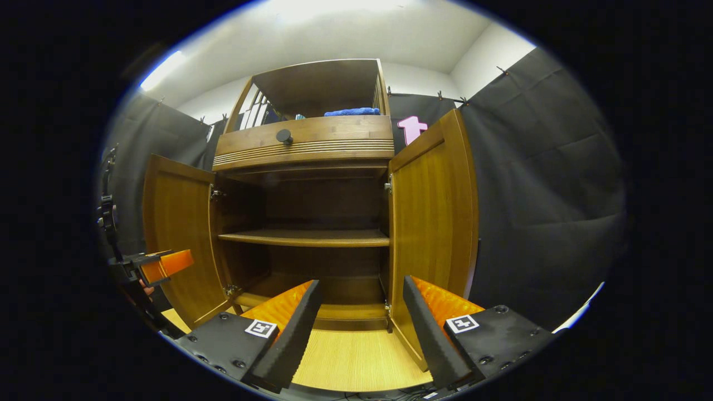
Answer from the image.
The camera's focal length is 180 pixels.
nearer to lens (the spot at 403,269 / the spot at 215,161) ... The spot at 403,269
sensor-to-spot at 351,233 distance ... 57.6 centimeters
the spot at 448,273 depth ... 17.4 centimeters
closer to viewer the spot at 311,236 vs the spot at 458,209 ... The spot at 458,209
